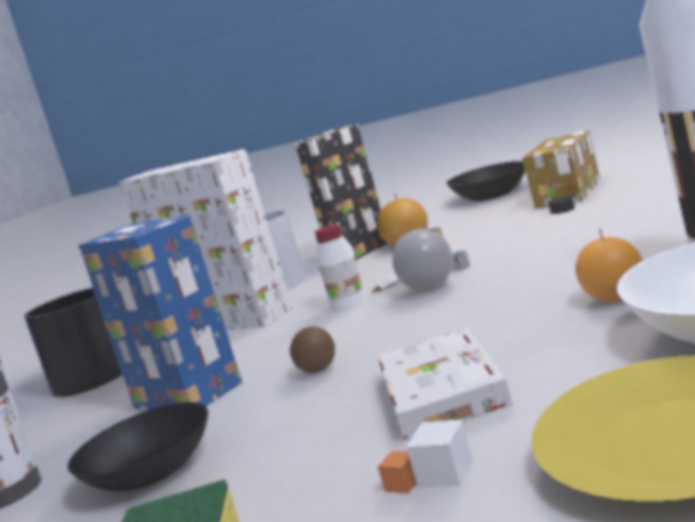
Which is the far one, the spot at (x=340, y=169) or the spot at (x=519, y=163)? spot at (x=519, y=163)
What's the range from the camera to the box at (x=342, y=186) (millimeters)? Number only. 1138
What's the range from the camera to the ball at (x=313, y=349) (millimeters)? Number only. 753
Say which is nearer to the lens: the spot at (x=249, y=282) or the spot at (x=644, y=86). spot at (x=249, y=282)
